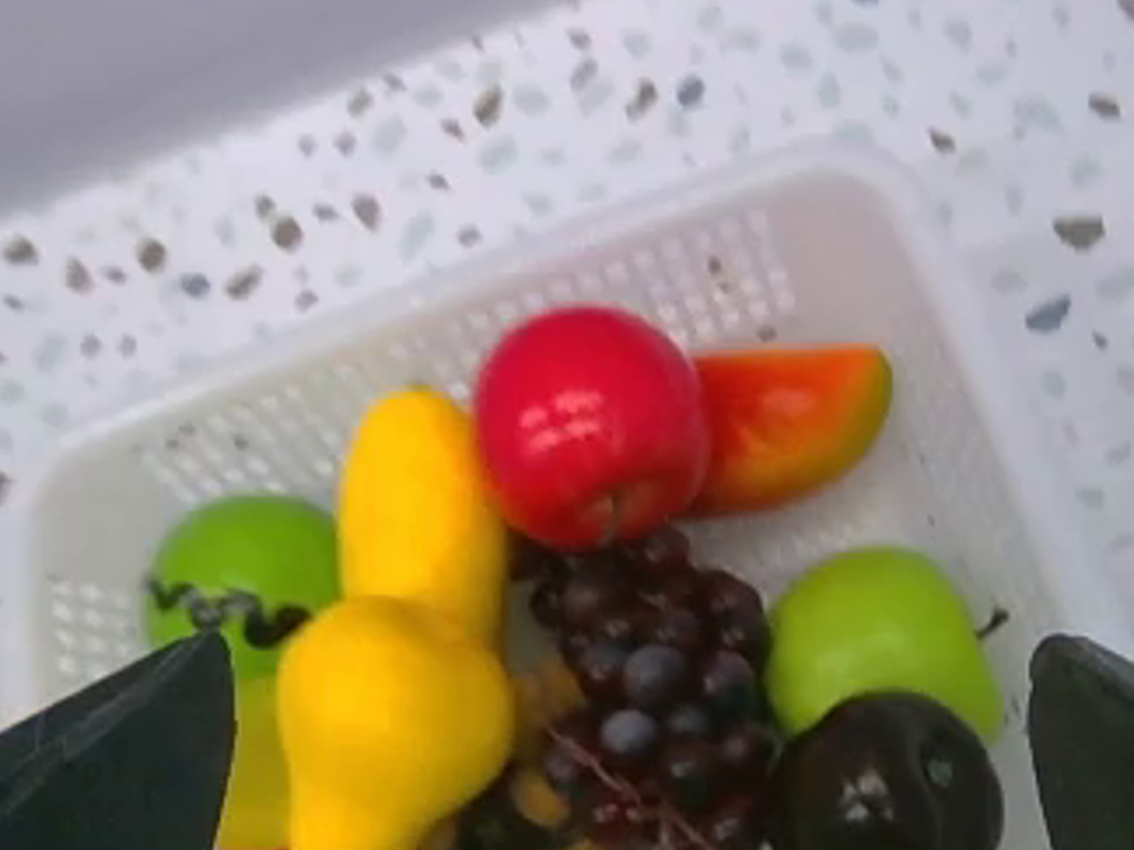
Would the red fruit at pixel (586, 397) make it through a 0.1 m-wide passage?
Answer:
Yes
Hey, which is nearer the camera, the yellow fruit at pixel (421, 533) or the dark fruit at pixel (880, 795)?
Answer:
The dark fruit
